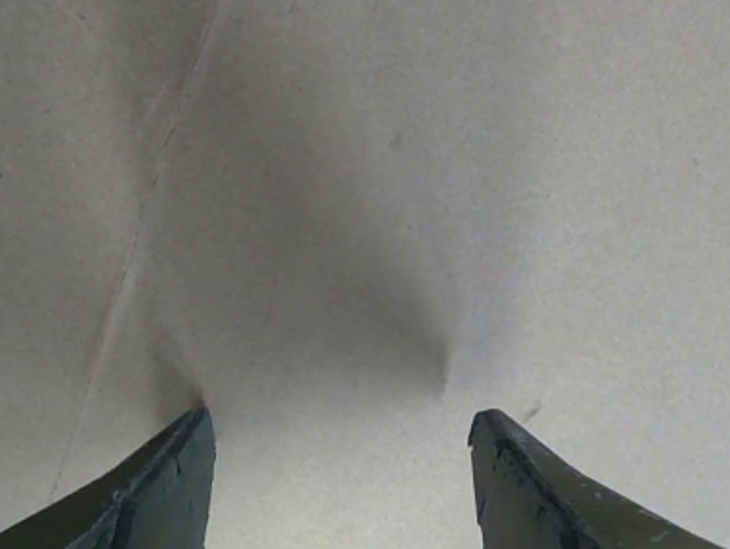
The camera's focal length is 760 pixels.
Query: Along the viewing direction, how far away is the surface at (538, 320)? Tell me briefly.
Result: 6.2 inches.
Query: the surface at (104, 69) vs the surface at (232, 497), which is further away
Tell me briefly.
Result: The surface at (232, 497) is more distant.
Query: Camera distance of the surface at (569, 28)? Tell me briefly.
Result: The depth is 5.1 inches.
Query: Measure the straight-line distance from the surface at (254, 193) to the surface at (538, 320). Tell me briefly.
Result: They're about 2.6 inches apart.
